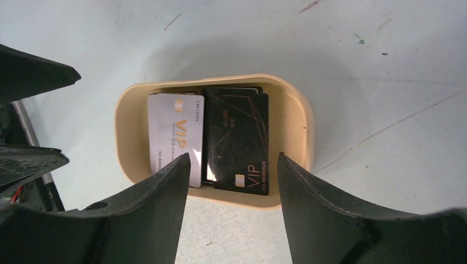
Operator: How long is the black credit card @ (237,109) physically? Answer in inches.
Robot: 3.5 inches
Operator: Camera distance of the black credit card @ (237,109)? Answer in inches.
Robot: 7.9 inches
